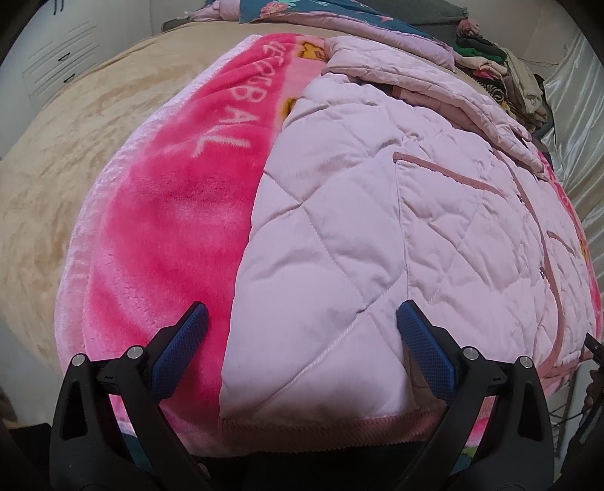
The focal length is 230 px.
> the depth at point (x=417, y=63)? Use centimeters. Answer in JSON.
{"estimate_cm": 26.8}
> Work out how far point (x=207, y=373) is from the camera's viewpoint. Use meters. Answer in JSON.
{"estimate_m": 0.093}
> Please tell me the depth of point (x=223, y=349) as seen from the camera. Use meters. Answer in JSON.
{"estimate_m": 0.102}
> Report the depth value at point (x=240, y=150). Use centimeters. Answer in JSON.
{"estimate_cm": 17.2}
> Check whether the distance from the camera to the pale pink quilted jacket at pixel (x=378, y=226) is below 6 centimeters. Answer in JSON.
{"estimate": false}
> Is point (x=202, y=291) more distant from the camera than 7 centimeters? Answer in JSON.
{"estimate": true}
